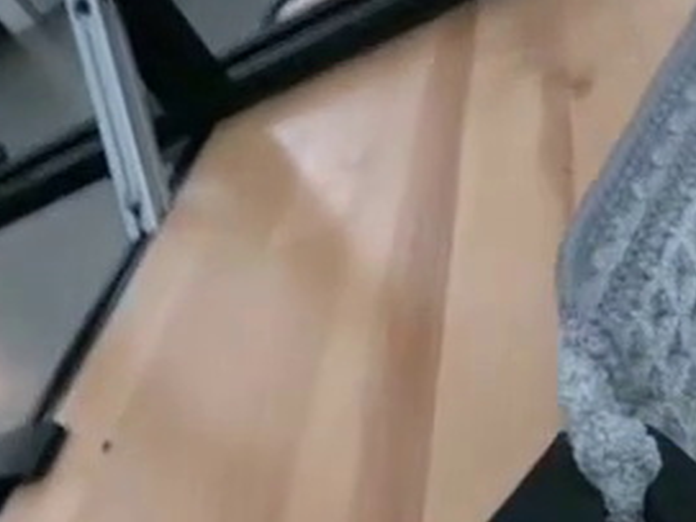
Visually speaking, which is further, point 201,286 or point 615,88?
point 201,286

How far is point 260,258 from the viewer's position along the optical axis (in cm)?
36.7

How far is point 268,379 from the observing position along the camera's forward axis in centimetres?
29.4

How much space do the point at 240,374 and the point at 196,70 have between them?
26.9cm

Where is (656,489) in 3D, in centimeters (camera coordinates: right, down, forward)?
(3.1, 2.3, 7.9)

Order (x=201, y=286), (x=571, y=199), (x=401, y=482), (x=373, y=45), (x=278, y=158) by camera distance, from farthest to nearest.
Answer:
(x=373, y=45)
(x=278, y=158)
(x=201, y=286)
(x=571, y=199)
(x=401, y=482)

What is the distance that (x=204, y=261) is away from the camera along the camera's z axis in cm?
39.7

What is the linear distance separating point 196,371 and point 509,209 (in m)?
0.132

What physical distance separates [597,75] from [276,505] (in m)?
0.202

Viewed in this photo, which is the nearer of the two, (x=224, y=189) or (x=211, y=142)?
(x=224, y=189)

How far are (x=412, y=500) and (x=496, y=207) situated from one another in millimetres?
119

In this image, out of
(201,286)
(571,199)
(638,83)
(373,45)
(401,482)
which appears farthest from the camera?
(373,45)

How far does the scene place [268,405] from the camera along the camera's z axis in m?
0.283

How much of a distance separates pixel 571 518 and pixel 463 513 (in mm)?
131

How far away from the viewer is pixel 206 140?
1.739 feet

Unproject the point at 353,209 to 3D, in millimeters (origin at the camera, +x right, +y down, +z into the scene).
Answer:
(4, -21, 354)

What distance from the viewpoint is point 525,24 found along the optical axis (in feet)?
1.307

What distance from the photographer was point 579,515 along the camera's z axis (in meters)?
0.074

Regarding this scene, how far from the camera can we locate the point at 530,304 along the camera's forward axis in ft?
0.792

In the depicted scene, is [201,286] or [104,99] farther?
[104,99]

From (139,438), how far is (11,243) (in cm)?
32.8

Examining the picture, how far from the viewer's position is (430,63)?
0.428 metres

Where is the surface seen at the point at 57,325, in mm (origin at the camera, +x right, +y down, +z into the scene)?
(-140, 33, 448)
